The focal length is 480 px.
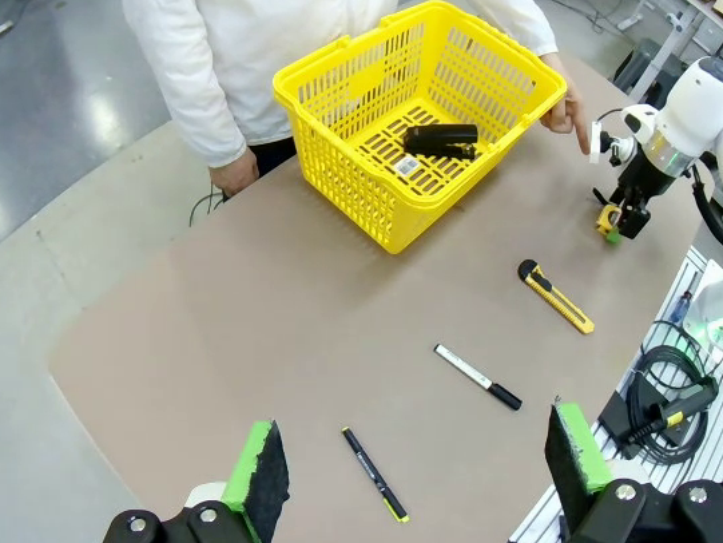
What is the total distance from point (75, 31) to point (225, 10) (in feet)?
7.416

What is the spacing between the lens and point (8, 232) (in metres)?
1.515

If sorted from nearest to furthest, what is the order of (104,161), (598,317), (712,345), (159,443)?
1. (159,443)
2. (598,317)
3. (712,345)
4. (104,161)

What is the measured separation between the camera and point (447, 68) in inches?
29.30

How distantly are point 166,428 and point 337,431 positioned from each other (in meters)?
0.210

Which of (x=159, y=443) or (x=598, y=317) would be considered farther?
(x=598, y=317)

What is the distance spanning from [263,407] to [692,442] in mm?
785

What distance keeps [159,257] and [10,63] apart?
2.340 meters

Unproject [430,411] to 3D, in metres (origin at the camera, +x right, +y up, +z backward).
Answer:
(0.086, -0.175, -0.584)

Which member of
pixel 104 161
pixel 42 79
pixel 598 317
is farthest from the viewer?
pixel 42 79

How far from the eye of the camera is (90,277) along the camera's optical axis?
1.478 metres

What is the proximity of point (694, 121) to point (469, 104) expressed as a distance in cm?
36.8

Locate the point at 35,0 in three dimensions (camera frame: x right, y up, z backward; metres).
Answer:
(-2.074, 1.703, -2.209)

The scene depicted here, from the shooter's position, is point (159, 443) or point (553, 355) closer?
point (159, 443)

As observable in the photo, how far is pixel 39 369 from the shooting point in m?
1.310

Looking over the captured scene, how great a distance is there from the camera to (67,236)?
5.032ft

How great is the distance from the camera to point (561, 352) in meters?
0.639

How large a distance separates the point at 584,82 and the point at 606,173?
26.8 centimetres

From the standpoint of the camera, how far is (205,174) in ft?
5.637

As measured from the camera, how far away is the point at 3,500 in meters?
1.097

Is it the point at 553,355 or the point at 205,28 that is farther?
the point at 553,355

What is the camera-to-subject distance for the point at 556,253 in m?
0.714

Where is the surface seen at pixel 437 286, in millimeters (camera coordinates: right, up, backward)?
(105, -21, -662)
